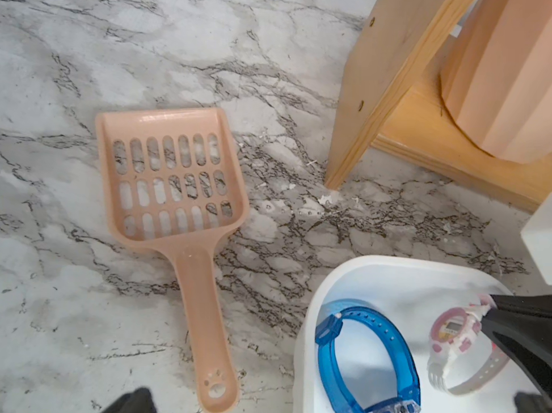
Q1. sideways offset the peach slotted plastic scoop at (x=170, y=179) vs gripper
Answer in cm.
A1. 11.7 cm to the left

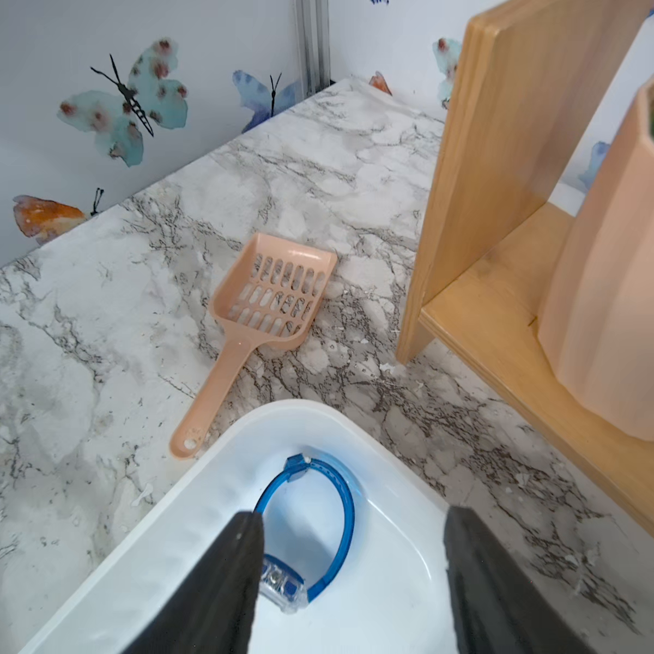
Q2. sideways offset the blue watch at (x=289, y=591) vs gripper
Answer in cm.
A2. 2.8 cm to the left

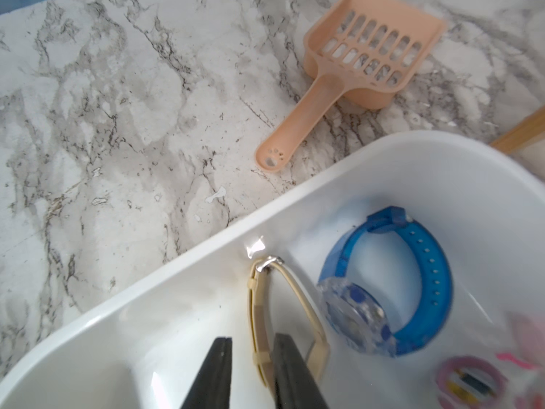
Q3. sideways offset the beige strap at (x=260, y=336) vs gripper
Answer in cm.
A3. 0.8 cm to the right

